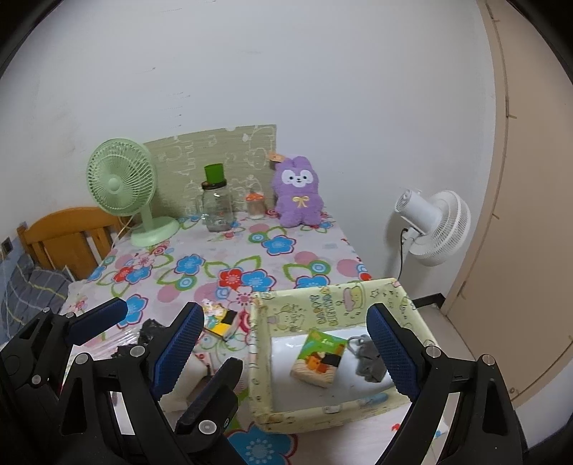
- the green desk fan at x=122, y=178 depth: 40.7 cm.
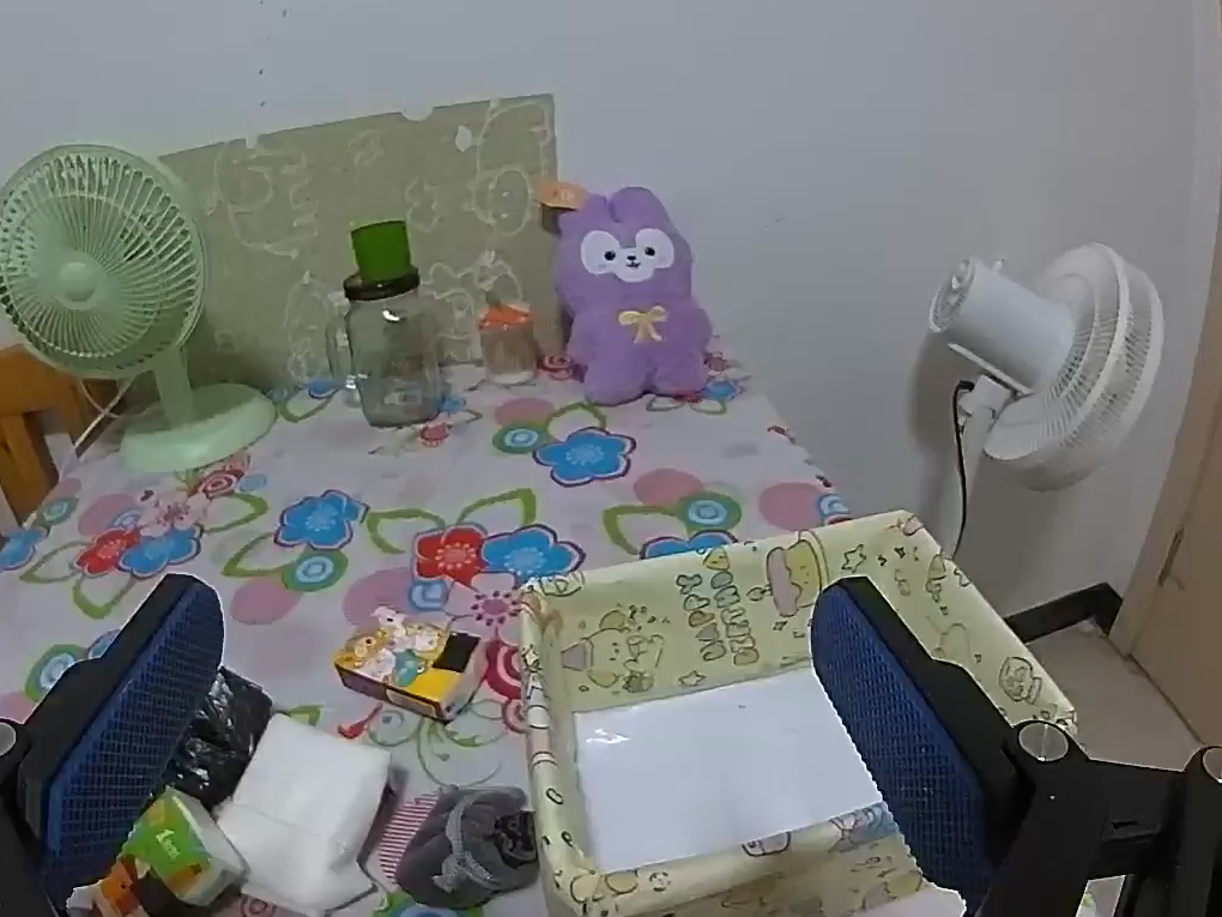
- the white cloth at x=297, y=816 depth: 27.5 cm.
